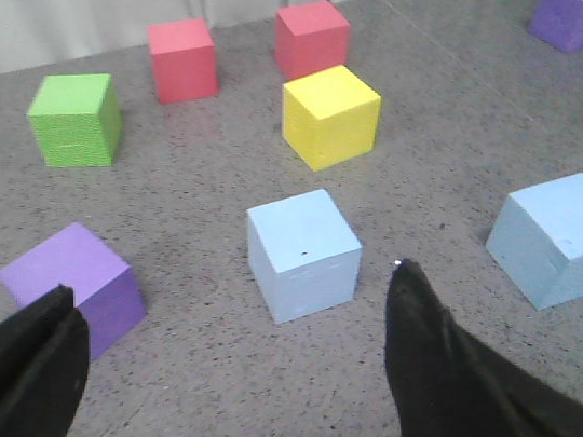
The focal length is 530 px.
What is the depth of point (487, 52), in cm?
59.2
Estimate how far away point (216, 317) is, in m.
0.37
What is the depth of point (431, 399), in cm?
9.4
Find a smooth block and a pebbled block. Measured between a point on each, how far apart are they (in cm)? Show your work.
Smooth block: at (303, 254), depth: about 33.3 cm
Pebbled block: at (548, 237), depth: about 33.5 cm
Gap in the image plane: about 15.4 cm
Depth gap = 33.5 - 33.3 = 0.2 cm
Total distance = sqrt(gap in the image plane^2 + depth gap^2) = sqrt(15.4^2 + 0.2^2) = 15.4 cm
